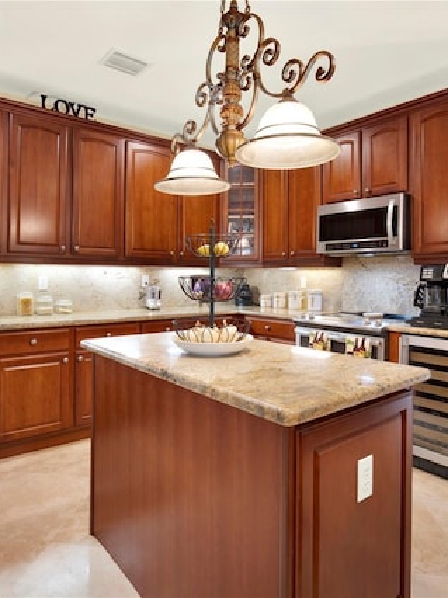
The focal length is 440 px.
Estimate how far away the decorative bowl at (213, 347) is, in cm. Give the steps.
Endpoints: (173, 341), (254, 339)
Physical span: about 30.7 cm
Span in pixels = sqrt((254 - 173)^2 + (341 - 339)^2) = 81 px
Distance from the camera = focal length * physical span / span in pixels = 440 * 30.7 / 81 = 166.8 cm
